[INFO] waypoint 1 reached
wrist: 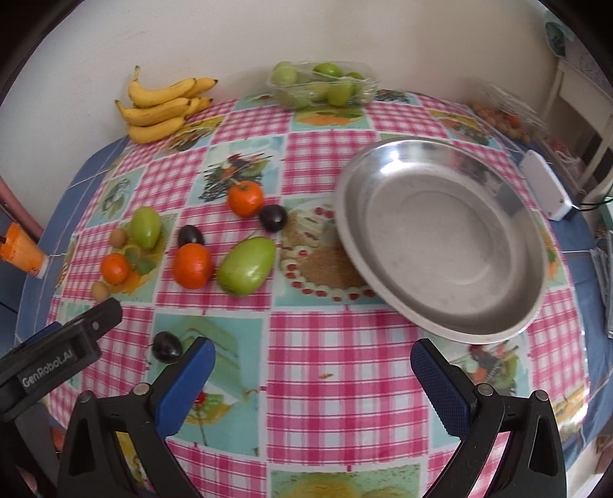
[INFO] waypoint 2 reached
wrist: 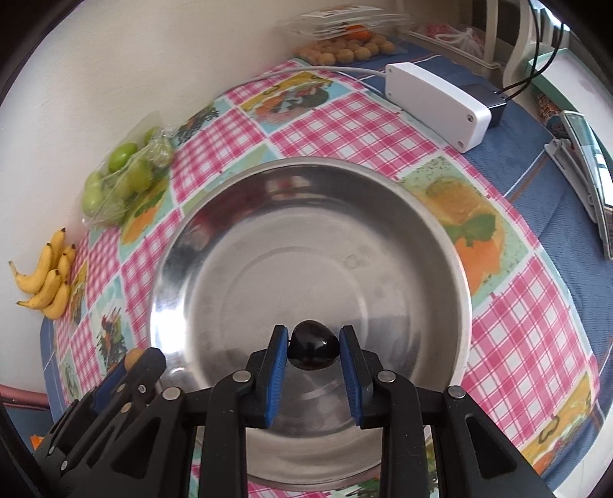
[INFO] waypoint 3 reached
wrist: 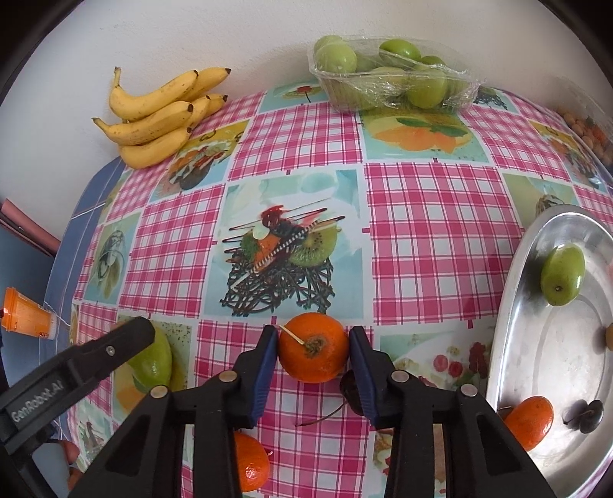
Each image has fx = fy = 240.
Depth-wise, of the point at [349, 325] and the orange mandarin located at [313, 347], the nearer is the orange mandarin located at [313, 347].
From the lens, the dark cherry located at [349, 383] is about 4.4 in away.
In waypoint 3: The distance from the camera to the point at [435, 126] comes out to 6.9 in.
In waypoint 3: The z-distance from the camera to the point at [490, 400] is 2.9 in.
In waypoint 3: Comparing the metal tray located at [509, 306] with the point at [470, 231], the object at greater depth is the point at [470, 231].
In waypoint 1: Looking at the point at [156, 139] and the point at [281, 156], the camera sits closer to the point at [281, 156].
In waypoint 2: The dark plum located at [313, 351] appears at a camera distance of 4.4 in.
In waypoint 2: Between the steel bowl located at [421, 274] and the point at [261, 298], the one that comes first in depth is the steel bowl located at [421, 274].
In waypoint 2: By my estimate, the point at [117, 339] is 8.3 in from the camera.
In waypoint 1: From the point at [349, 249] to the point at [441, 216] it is 5.0 in.
